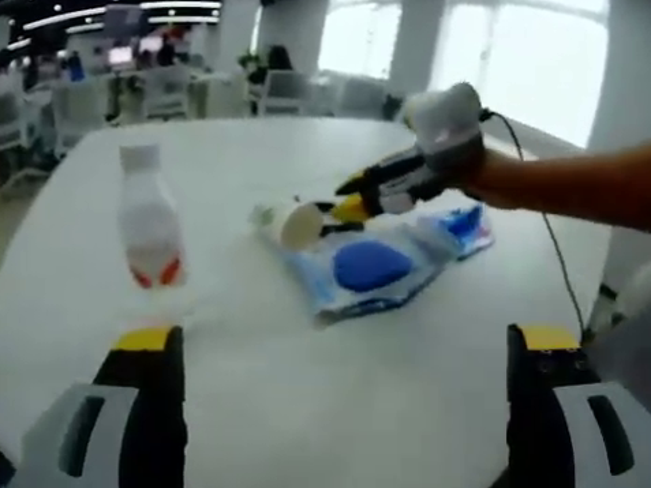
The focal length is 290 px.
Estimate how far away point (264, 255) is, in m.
0.357
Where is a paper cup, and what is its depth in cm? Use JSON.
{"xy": [291, 224], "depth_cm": 34.0}
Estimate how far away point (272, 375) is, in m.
0.212
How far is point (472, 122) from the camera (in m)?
0.248
